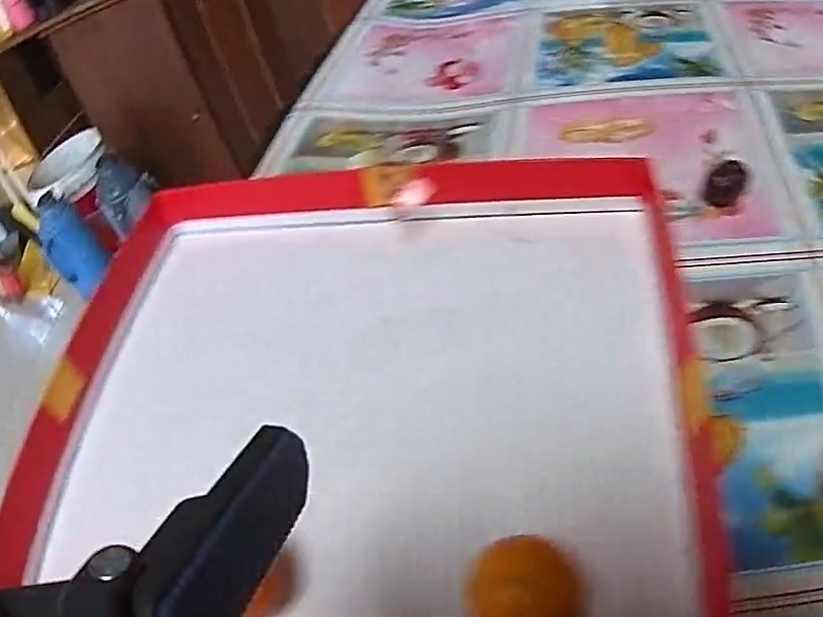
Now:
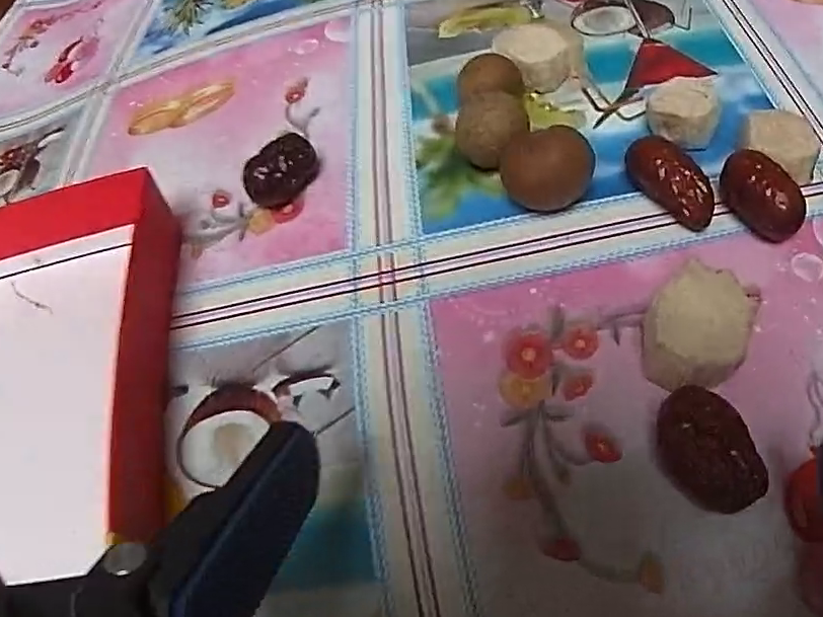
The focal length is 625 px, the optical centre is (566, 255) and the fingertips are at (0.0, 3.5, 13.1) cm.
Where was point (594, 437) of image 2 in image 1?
out of view
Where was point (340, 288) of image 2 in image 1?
[782, 256]
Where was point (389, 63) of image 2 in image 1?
[773, 129]
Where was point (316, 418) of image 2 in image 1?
[782, 324]
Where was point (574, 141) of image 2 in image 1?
out of view
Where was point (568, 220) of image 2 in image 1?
out of view
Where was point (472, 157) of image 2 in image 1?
out of view
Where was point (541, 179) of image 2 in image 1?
out of view
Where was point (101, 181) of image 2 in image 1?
[594, 162]
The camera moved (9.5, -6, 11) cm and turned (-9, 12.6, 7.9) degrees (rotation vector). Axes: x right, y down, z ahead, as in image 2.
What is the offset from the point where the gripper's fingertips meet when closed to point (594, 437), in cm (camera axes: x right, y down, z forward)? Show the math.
In image 1: out of view, so can't triangulate
Depth ≈ 13.9 cm
Right of the camera ≈ 0.7 cm
Down from the camera ≈ 4.2 cm
From the fingertips = (right, down, depth) - fingertips = (0.7, 4.2, 13.9) - (0.0, 3.5, 13.1) = (0.7, 0.7, 0.8) cm
Between the fingers? maybe
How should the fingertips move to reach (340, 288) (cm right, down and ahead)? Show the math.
In image 1: (782, 256)
Lens distortion: too large to triangulate
Depth ≈ 16.5 cm
Right of the camera ≈ -6.3 cm
Down from the camera ≈ 0.9 cm
From the fingertips = (right, down, depth) - fingertips = (-6.3, 0.9, 16.5) - (0.0, 3.5, 13.1) = (-6.3, -2.6, 3.4) cm
Between the fingers? no
